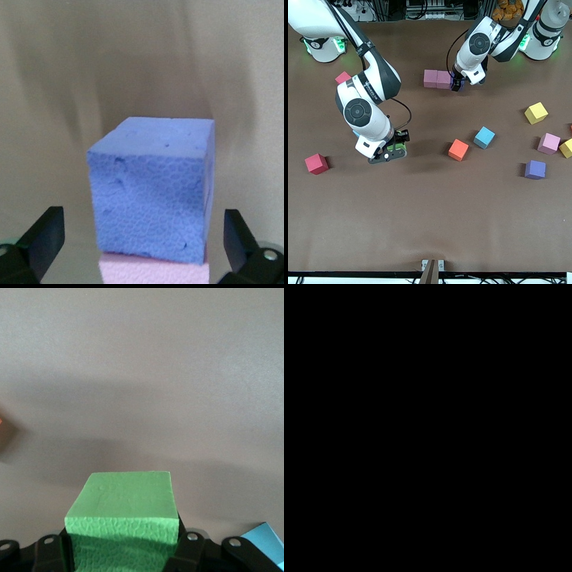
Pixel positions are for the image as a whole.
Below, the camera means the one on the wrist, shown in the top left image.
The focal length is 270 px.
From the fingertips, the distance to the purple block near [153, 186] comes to 5 cm.
